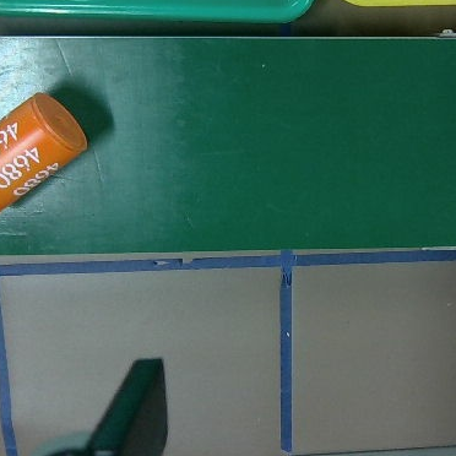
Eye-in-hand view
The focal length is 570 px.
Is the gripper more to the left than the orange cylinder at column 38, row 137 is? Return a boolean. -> False
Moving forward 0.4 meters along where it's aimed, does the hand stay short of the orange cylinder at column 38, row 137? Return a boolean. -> False
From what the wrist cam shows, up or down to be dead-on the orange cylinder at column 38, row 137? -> up
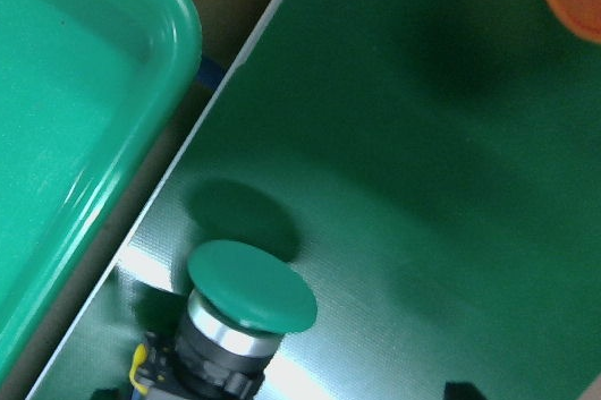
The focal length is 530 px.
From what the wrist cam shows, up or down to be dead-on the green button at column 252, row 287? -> up
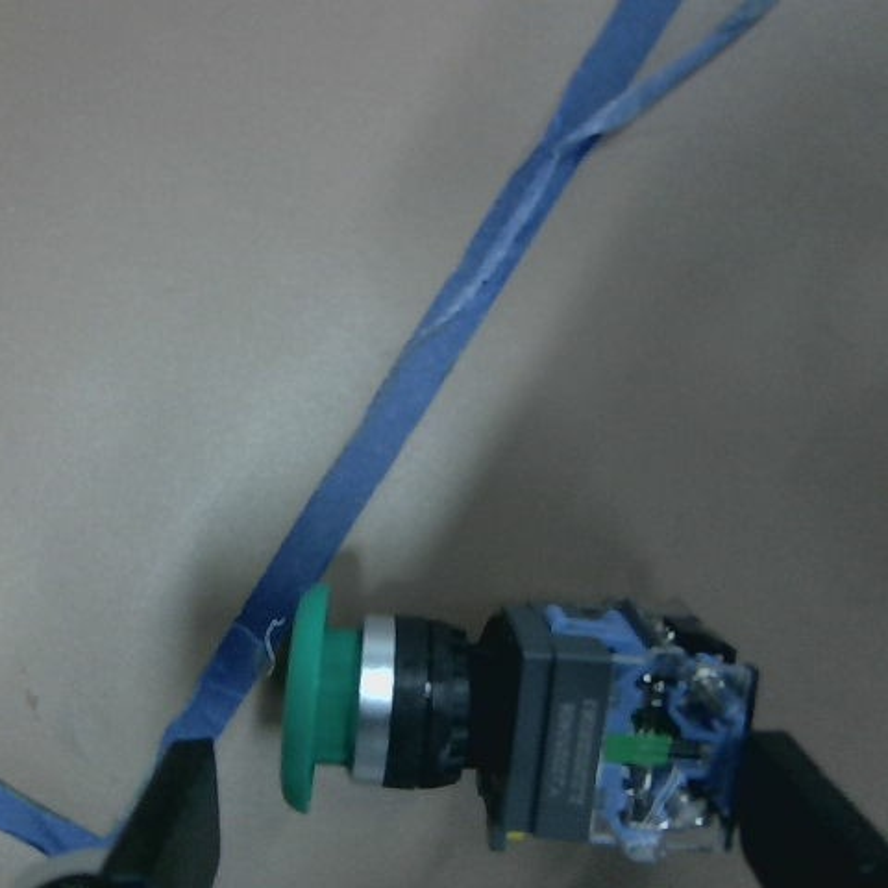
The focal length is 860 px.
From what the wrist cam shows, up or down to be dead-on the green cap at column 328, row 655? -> up
